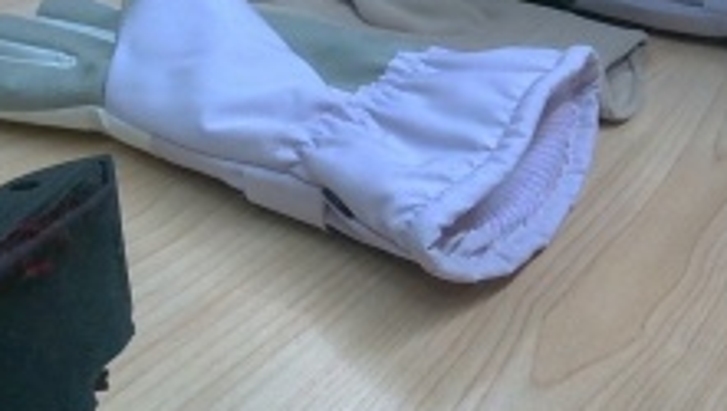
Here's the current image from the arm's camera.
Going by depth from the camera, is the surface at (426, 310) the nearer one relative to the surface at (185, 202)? yes
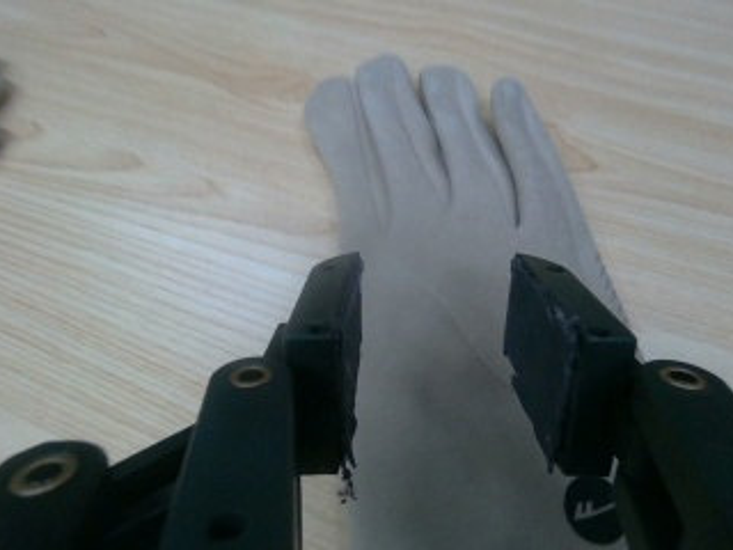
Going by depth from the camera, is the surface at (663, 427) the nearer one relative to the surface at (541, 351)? yes
